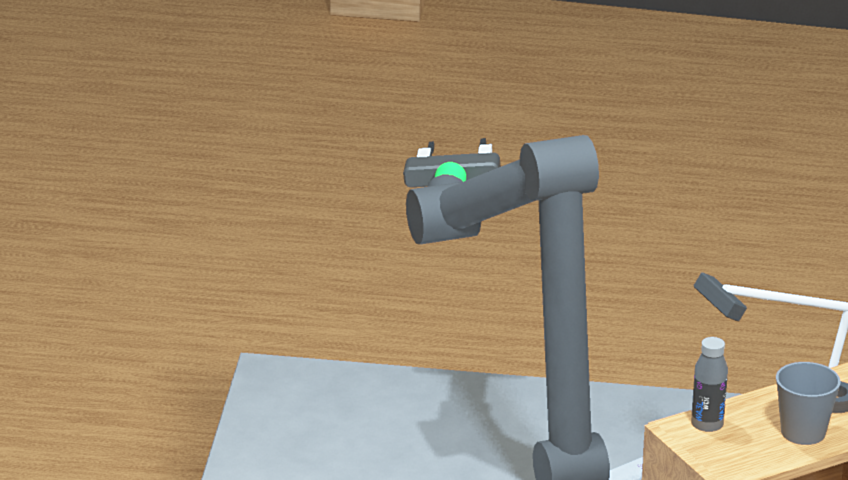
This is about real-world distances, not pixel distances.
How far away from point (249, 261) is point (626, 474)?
205.5 centimetres

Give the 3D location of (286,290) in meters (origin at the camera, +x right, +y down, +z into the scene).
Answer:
(-0.269, 0.099, 7.025)

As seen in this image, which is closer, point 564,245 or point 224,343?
point 564,245

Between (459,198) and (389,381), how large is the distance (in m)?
0.482

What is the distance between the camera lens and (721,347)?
4763 millimetres

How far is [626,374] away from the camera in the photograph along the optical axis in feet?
22.265

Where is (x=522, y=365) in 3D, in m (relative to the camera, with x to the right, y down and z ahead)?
(0.187, 0.238, 6.806)

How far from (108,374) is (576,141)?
199.5cm

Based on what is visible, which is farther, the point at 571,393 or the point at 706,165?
the point at 706,165

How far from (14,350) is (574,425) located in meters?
2.011

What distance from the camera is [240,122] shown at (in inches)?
299.93

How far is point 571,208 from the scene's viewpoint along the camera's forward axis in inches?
195.50

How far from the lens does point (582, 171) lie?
494.6cm

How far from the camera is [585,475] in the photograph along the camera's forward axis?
5078 millimetres

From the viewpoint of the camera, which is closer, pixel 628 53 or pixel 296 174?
pixel 296 174

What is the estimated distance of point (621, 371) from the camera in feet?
22.294

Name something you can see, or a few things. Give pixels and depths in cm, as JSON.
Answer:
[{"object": "cup", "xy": [806, 401], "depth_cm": 474.6}]

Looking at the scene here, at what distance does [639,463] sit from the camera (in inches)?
205.21
